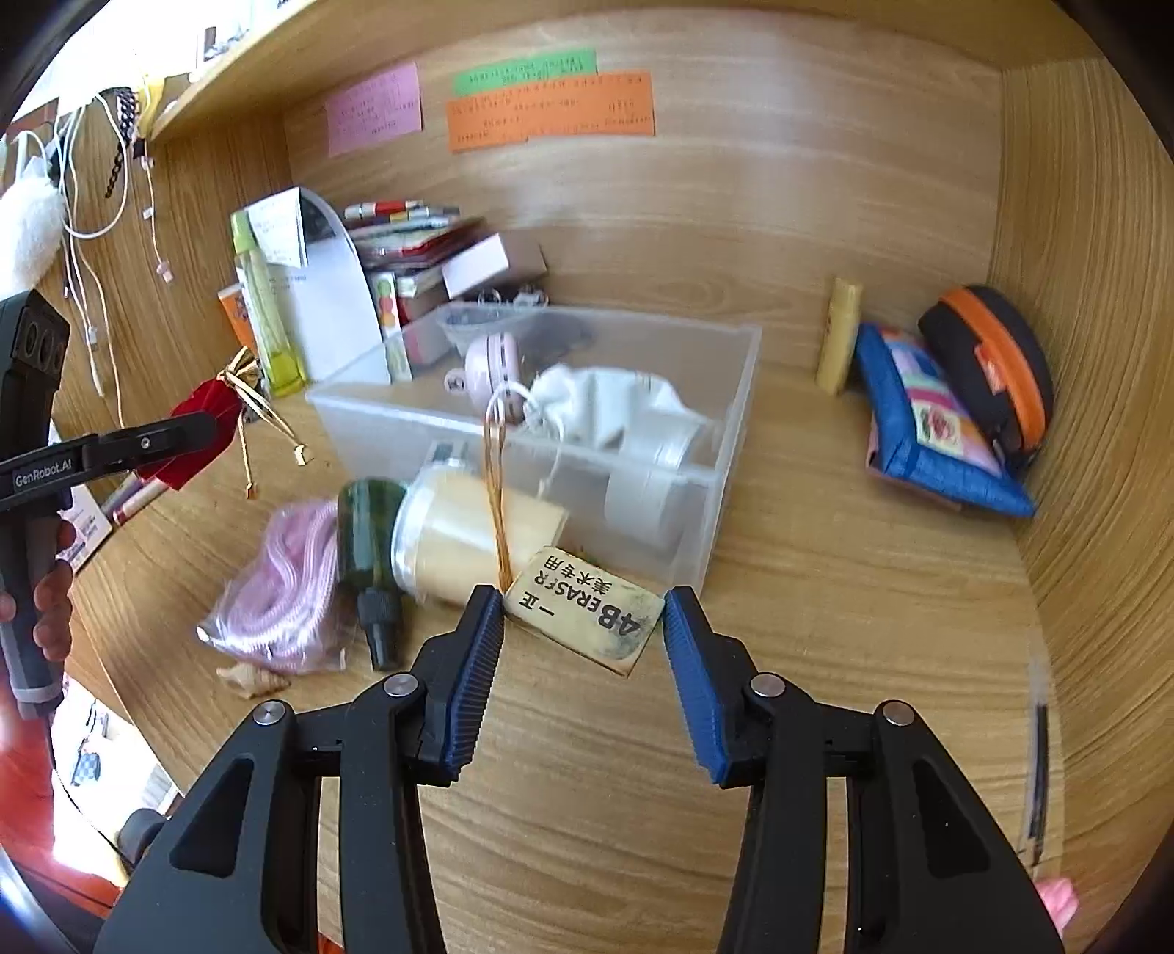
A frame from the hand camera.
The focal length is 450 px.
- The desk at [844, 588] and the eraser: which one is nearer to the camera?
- The eraser is nearer.
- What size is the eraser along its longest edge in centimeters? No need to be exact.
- Roughly 4 cm.
